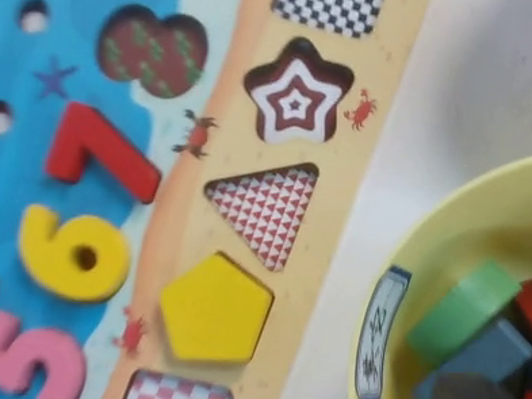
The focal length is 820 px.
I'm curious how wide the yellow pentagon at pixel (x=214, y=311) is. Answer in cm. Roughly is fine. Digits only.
3
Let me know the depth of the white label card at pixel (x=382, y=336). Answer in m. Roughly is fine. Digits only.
0.23
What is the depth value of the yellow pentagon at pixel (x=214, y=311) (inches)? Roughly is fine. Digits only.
10
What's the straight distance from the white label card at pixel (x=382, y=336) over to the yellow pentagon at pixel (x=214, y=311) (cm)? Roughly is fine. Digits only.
5
